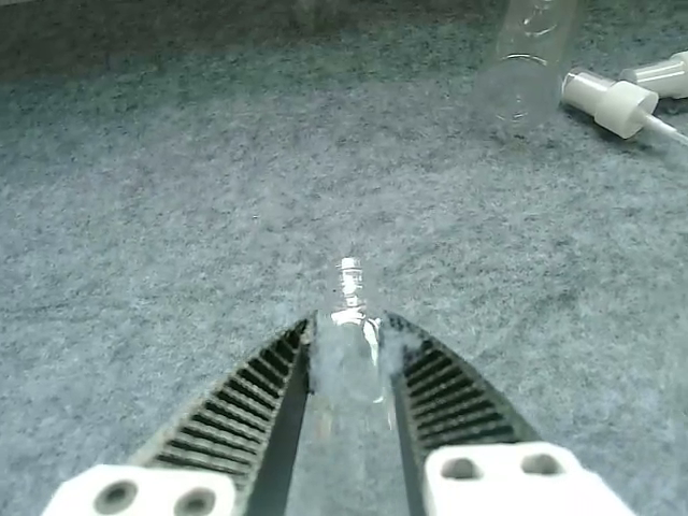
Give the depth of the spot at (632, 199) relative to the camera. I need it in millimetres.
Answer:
218 millimetres
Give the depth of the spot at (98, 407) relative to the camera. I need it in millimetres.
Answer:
191 millimetres
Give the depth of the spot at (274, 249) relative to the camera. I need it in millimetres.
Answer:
225 millimetres
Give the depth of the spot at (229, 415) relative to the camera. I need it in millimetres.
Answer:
96 millimetres
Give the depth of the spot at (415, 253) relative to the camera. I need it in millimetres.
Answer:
214 millimetres
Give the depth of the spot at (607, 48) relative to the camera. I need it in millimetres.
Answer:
277 millimetres
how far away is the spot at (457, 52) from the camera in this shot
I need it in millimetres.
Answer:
292 millimetres
